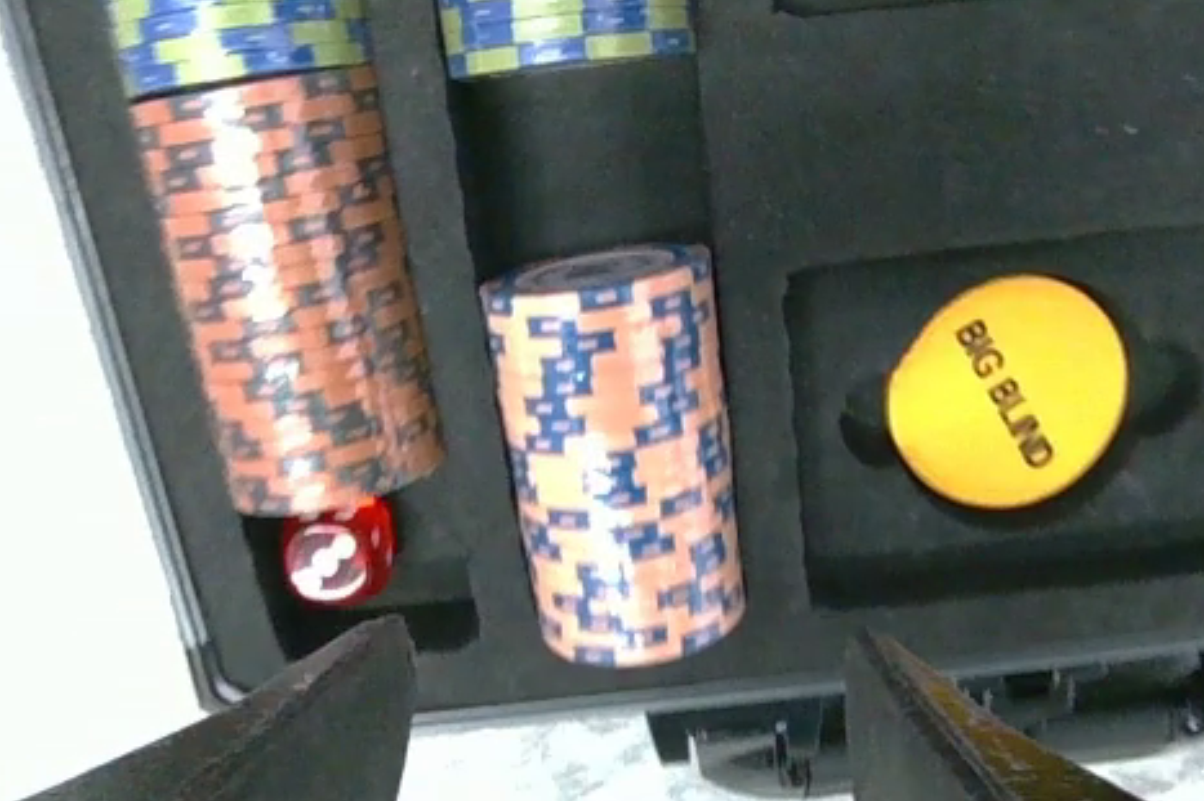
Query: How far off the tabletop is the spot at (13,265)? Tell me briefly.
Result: Relative to the tabletop, the height of the spot at (13,265) is 0 millimetres.
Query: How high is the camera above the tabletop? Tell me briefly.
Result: The camera is 246 millimetres above the tabletop.
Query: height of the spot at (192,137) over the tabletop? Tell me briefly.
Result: Measured up from the tabletop, the spot at (192,137) is at 68 millimetres.
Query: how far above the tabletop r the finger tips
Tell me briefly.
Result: To bring its tips level with the tabletop, the hand must descend 114 millimetres.
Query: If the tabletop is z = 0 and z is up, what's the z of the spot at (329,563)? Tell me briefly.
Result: The spot at (329,563) is 46 millimetres above the tabletop.
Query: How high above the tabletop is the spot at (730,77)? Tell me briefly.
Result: Measured up from the tabletop, the spot at (730,77) is at 53 millimetres.
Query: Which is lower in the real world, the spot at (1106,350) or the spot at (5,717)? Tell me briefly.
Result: Of the spot at (1106,350) and the spot at (5,717), the spot at (5,717) is lower.
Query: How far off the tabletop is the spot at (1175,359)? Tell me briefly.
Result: Relative to the tabletop, the height of the spot at (1175,359) is 36 millimetres.
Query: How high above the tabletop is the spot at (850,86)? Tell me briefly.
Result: The spot at (850,86) is 53 millimetres above the tabletop.
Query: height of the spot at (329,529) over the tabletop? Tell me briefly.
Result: Measured up from the tabletop, the spot at (329,529) is at 45 millimetres.
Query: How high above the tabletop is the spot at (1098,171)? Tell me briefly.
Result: Relative to the tabletop, the height of the spot at (1098,171) is 54 millimetres.
